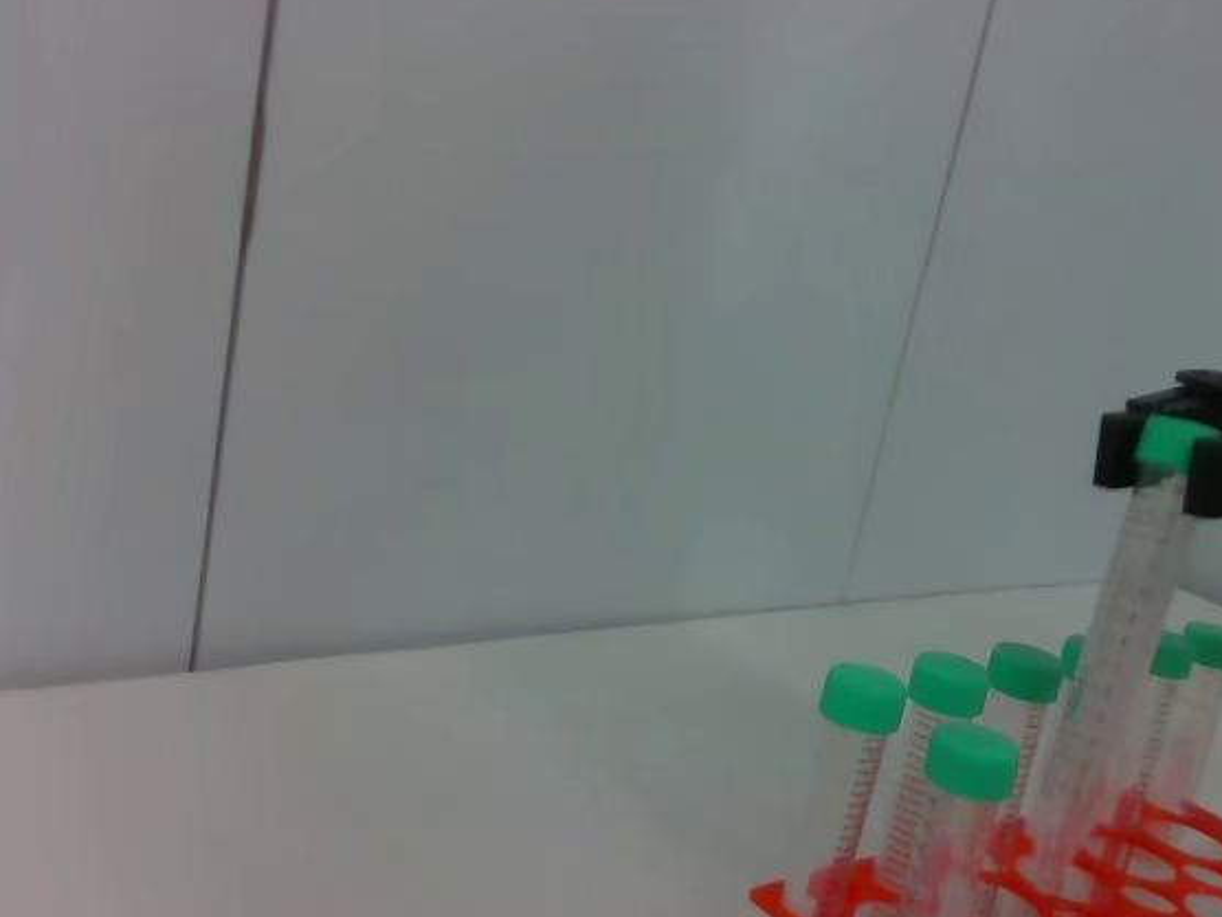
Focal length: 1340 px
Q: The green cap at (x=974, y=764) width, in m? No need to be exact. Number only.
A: 0.02
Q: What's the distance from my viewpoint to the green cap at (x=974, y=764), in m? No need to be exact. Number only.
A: 0.30
